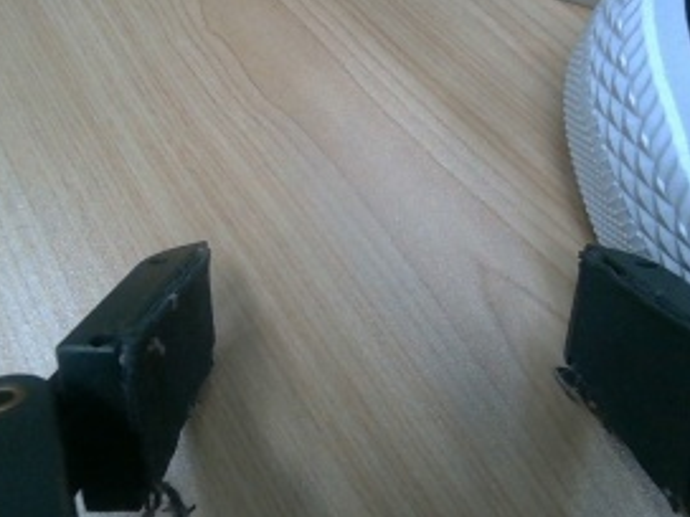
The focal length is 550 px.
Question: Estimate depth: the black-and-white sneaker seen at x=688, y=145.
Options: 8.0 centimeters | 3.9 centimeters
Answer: 8.0 centimeters

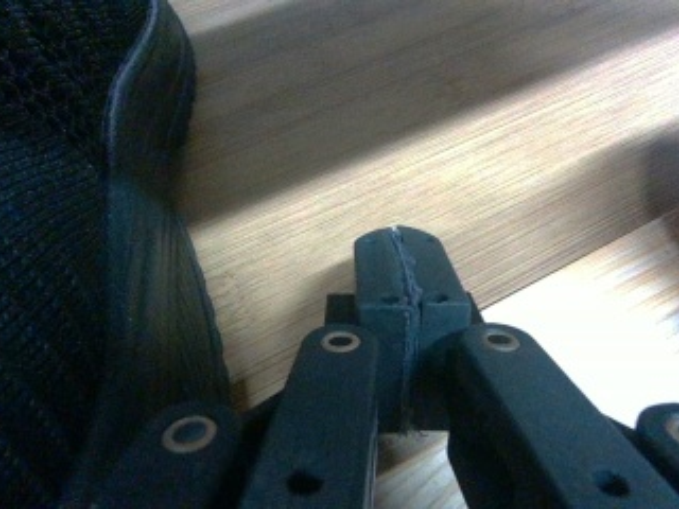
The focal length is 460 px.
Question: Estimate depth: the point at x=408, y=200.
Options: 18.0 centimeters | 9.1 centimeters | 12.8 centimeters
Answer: 12.8 centimeters

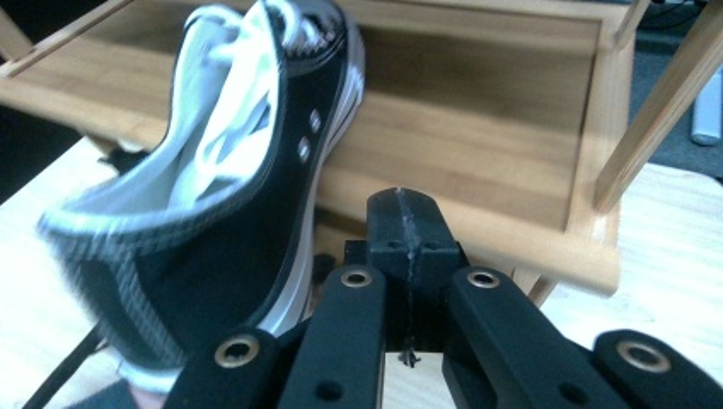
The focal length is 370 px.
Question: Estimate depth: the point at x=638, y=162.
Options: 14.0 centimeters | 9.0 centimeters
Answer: 14.0 centimeters

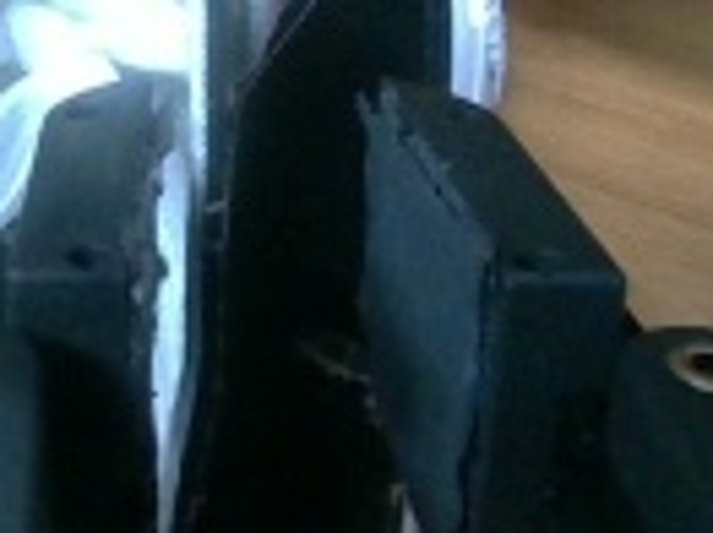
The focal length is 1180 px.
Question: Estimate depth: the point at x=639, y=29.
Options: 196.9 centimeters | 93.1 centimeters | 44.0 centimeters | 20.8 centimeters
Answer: 20.8 centimeters

